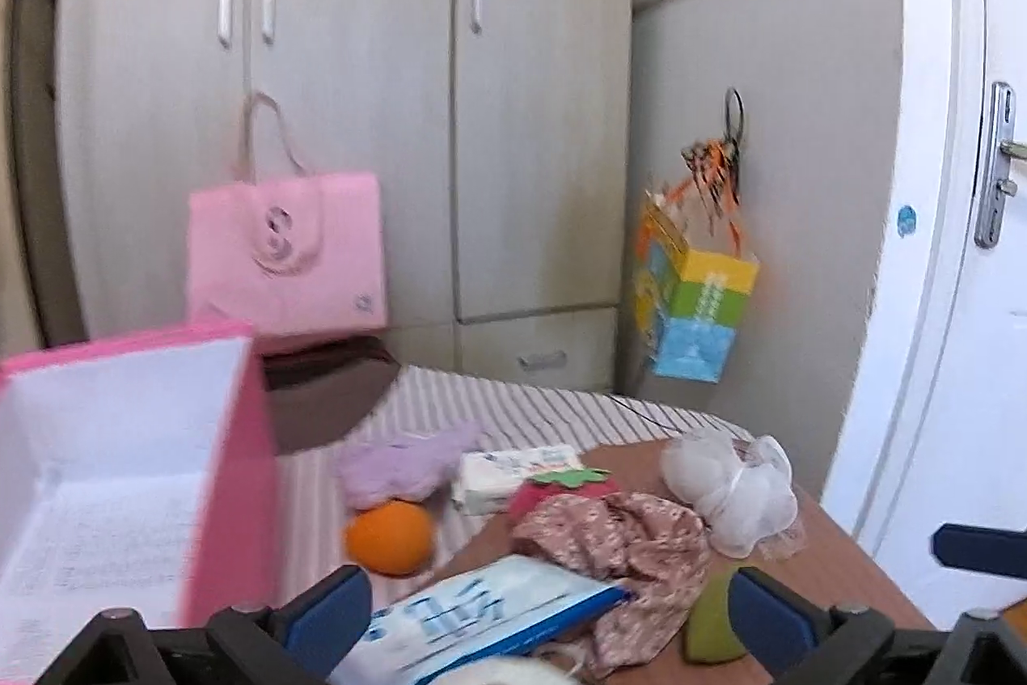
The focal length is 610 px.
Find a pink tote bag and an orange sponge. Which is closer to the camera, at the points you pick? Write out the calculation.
Pink tote bag: pixel (284, 255), depth ≈ 83.6 cm
Orange sponge: pixel (391, 540), depth ≈ 30.8 cm
Compare the depths: 30.8 < 83.6
Closer to the camera: orange sponge
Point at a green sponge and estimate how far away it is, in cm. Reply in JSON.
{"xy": [710, 639], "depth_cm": 26.6}
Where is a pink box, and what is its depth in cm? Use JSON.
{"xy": [103, 475], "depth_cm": 35.6}
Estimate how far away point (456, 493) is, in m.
0.370
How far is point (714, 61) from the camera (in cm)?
81.1
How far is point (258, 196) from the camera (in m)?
0.821
